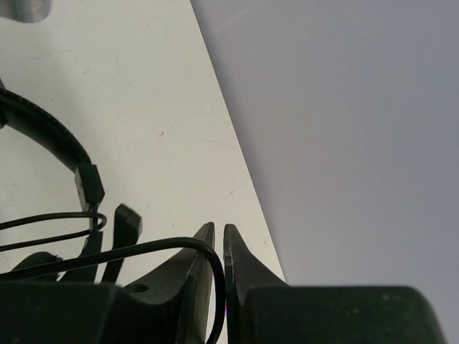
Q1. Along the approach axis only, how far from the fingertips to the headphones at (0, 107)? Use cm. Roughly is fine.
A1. 7 centimetres.

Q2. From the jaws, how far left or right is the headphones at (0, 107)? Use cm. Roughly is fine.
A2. 13 centimetres to the left.

